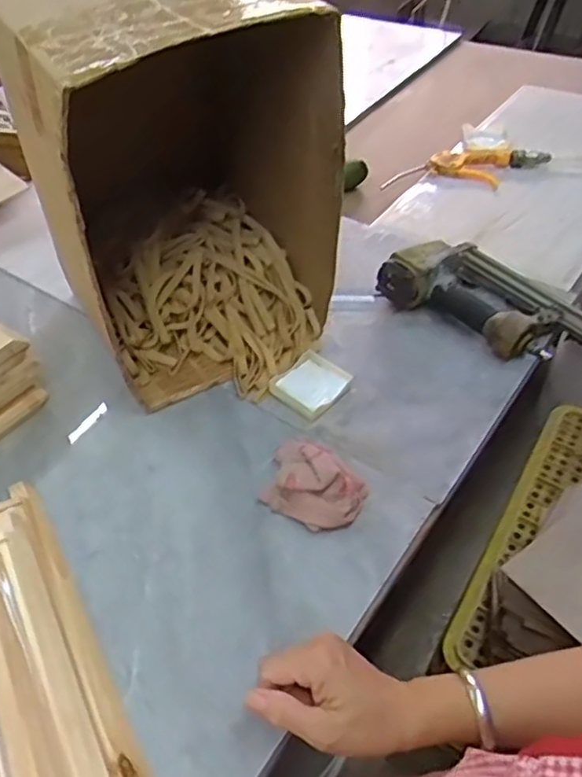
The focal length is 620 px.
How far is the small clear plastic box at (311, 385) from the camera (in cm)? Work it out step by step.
Edge pixels: (269, 390), (352, 377)
Physical size ≈ 10.0 cm
Size in pixels = √((352 - 269)² + (390 - 377)²) = 84 px
Depth = focal length · physical size / size in pixels = 620 · 10.0 / 84 = 73.8 cm
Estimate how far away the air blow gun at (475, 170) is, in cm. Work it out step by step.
Edge pixels: (381, 189), (550, 155)
Physical size ≈ 29.0 cm
Size in pixels = √((550 - 381)² + (189 - 155)²) = 172 px
Depth = focal length · physical size / size in pixels = 620 · 29.0 / 172 = 104.5 cm
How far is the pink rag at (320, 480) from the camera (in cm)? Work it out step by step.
Edge pixels: (273, 459), (362, 506)
Physical size ≈ 10.2 cm
Size in pixels = √((362 - 273)² + (506 - 459)²) = 101 px
Depth = focal length · physical size / size in pixels = 620 · 10.2 / 101 = 62.6 cm
